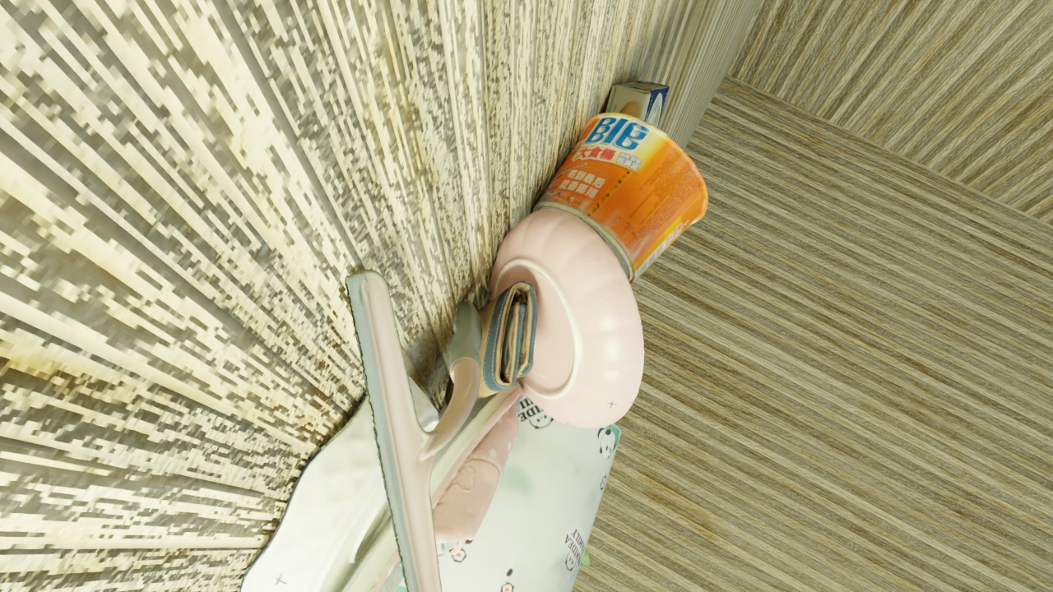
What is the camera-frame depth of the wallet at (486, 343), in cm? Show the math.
Edges: (525, 282), (478, 398)
True size parallel to the image plane ≈ 10.5 cm
Size in pixels = √((525 − 478)² + (398 − 282)²) = 125 px
Focal length ≈ 750 px
Depth = focal length × true size / size in pixels = 750 × 10.5 / 125 = 63.0 cm
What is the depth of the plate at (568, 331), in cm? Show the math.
Edges: (534, 211), (607, 425)
True size parallel to the image plane ≈ 19.1 cm
Size in pixels = √((607 − 534)² + (425 − 211)²) = 226 px
Depth = focal length × true size / size in pixels = 750 × 19.1 / 226 = 63.4 cm
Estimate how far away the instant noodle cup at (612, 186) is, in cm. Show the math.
Edges: (584, 128), (701, 218)
True size parallel to the image plane ≈ 14.5 cm
Size in pixels = √((701 − 584)² + (218 − 128)²) = 148 px
Depth = focal length × true size / size in pixels = 750 × 14.5 / 148 = 73.5 cm
